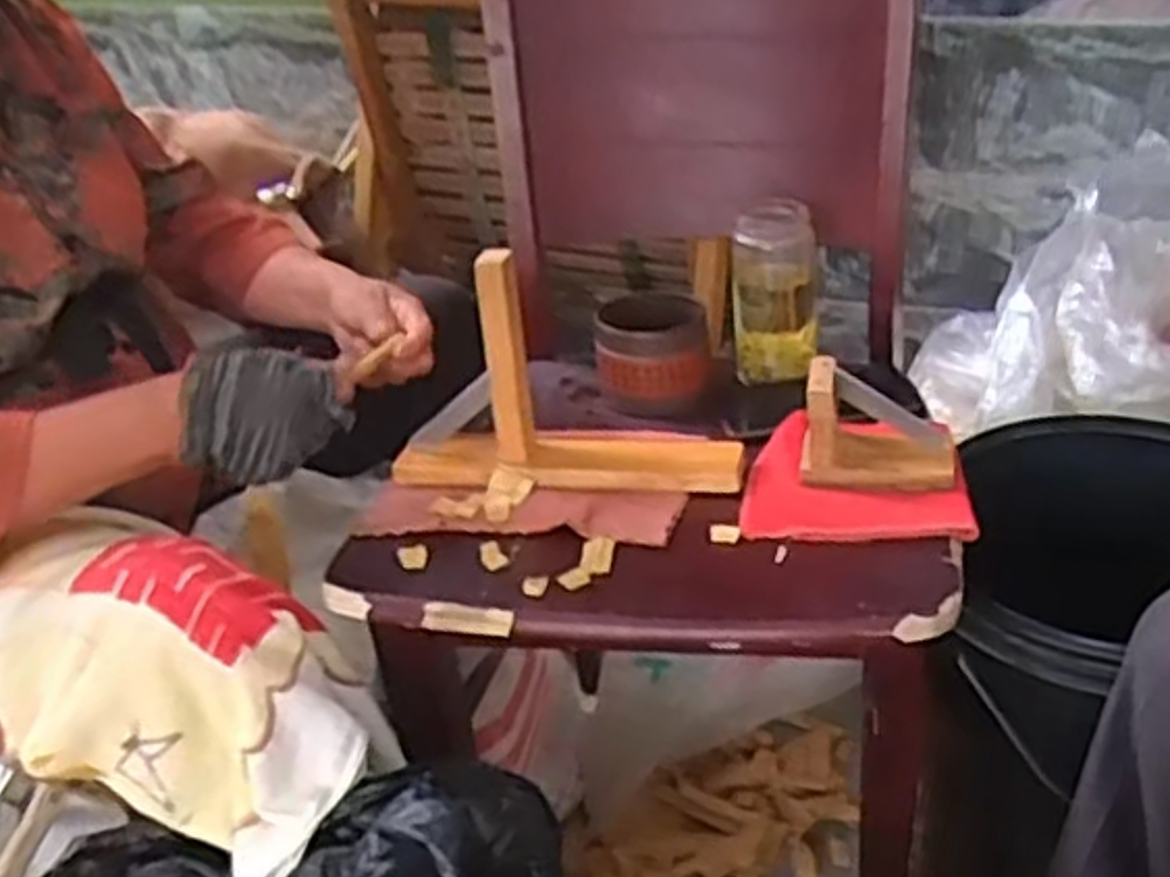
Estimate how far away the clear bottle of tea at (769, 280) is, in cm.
103.3
